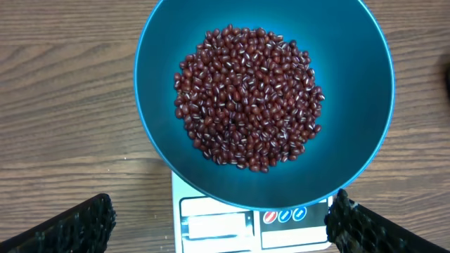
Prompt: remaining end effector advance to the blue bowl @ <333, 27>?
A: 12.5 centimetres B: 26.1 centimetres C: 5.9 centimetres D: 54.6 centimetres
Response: A

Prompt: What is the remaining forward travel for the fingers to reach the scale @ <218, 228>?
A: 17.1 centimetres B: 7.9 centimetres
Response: B

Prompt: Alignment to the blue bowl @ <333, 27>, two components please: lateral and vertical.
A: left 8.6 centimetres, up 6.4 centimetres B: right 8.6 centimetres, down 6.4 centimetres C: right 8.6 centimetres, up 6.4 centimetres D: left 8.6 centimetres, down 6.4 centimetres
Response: C

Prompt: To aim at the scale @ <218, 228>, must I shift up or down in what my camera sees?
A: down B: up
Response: A

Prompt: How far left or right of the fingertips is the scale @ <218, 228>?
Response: Left 0.6 centimetres.

